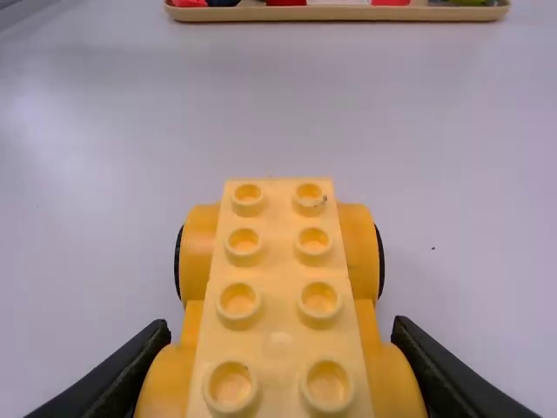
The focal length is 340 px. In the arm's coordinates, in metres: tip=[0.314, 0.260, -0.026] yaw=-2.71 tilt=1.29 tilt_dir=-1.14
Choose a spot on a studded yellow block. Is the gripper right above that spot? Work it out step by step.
Studded yellow block: at (279, 353)
Going straight down, the gripper lands at: (282, 338)
Offset right in the picture ~ -0.001 m
Offset up in the picture ~ -0.016 m
Picture right, in the arm's axes = (cos(yaw), sin(yaw)) = (cos(-2.71), sin(-2.71)) = (-0.908, -0.418)
Picture up, in the arm's axes = (-sin(yaw), cos(yaw)) = (0.418, -0.908)
Move = offset right * picture right + offset up * picture up = -0.001 * (-0.908, -0.418) + (-0.016) * (0.418, -0.908) = (-0.006, 0.015) m
Goal = tip + move = (0.314, 0.260) + (-0.006, 0.015) = (0.308, 0.275) m
Distance to move = sqrt((-0.006)**2 + 0.015**2) = 0.016 m
Lined up (within 0.02 m)? 0.016 < 0.02, so yes
